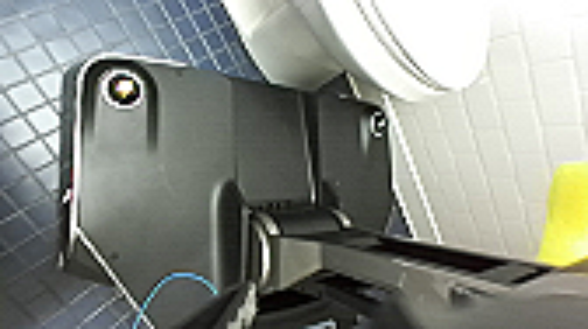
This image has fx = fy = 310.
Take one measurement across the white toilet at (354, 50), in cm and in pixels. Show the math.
Physical size: about 55.3 cm
Opposite edges: (250, 50), (484, 50)
Apparent size = 484 - 250 = 234 px
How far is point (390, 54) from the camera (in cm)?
52.9
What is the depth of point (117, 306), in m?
0.703
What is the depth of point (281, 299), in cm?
53.3
